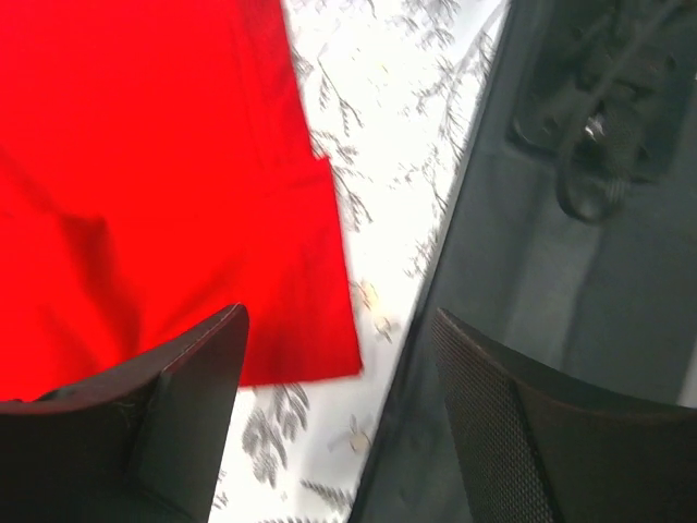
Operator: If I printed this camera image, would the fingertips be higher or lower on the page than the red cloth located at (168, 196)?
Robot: lower
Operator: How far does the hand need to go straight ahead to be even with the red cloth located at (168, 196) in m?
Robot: around 0.058 metres
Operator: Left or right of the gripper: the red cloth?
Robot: left
